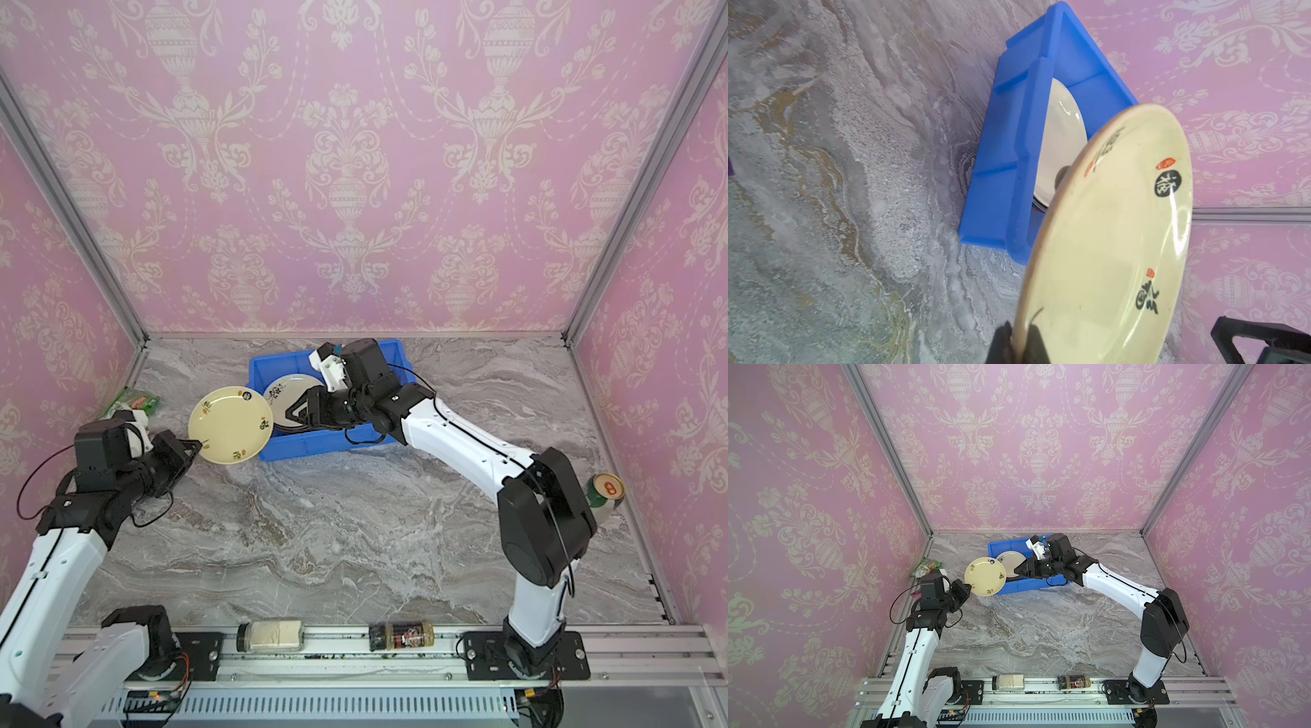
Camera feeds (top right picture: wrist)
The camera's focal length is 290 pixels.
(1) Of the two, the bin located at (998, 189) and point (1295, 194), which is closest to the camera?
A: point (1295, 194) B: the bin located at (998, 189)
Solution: B: the bin located at (998, 189)
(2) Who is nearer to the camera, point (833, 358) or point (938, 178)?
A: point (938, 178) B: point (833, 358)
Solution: B: point (833, 358)
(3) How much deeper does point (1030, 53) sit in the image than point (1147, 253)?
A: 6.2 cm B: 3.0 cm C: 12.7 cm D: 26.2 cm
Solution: C: 12.7 cm
